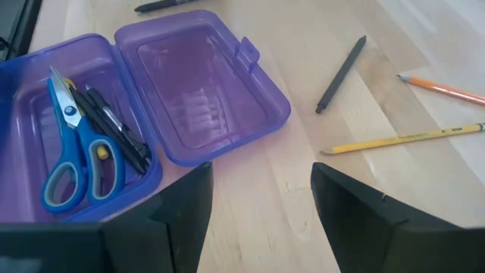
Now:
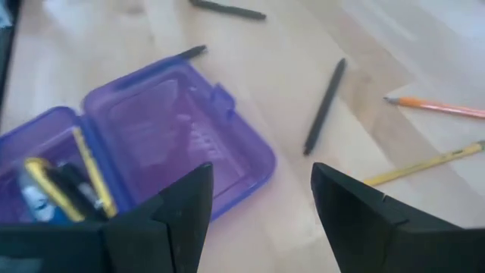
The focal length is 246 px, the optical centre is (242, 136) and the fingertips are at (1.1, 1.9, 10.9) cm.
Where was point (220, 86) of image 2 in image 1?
[246, 40]
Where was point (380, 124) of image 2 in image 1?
[390, 97]
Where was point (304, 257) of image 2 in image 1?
[304, 197]
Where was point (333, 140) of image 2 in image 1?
[345, 104]
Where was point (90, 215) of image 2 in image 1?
[112, 133]
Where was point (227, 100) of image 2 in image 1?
[252, 53]
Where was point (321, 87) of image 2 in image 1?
[340, 58]
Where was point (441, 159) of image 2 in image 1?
[441, 133]
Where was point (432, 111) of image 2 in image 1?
[439, 93]
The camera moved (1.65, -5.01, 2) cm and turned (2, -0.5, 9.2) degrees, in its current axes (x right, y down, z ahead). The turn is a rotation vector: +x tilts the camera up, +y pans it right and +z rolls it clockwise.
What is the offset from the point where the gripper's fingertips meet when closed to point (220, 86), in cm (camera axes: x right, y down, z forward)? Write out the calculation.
Match in image 1: (246, 40)
Lens distortion: small
With the camera's turn undone = (246, 40) rotated by (-2, 0.5, -9.2) degrees = (234, 50)
Shift in y = 50 - 86 = -36 px
Pixels from centre = 50 - 136 = -86 px
Depth = (focal length * move down - pixels from centre * move ahead) / shift = (246 * (-5.01) - (-86) * 2) / (-36) = (-1232.46 - (-172)) / (-36) = -1060.46 / (-36) = 29.5 cm
Right of the camera = (x - centre x) * depth / focal length = (220 - 242) * 29.5 / 246 = -2.6 cm
Down from the camera = (y - centre y) * depth / focal length = (86 - 136) * 29.5 / 246 = -6.0 cm
Offset = (right, down, depth) - fingertips = (-2.6, -6.0, 29.5) - (1.1, 1.9, 10.9) = (-3.7, -7.9, 18.6) cm
Between the fingers? no
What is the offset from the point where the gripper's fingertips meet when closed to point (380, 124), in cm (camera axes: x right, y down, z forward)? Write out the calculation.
Match in image 1: (390, 97)
Lens distortion: small
With the camera's turn undone = (390, 97) rotated by (-2, 0.5, -9.2) degrees = (384, 82)
Shift in y = 82 - 124 = -42 px
Pixels from centre = 82 - 136 = -54 px
Depth = (focal length * move down - pixels from centre * move ahead) / shift = (246 * (-5.01) - (-54) * 2) / (-42) = (-1232.46 - (-108)) / (-42) = -1124.46 / (-42) = 26.8 cm
Right of the camera ~ 15.3 cm
Down from the camera ~ -1.3 cm
Offset = (right, down, depth) - fingertips = (15.3, -1.3, 26.8) - (1.1, 1.9, 10.9) = (14.2, -3.2, 15.9) cm
Between the fingers? no
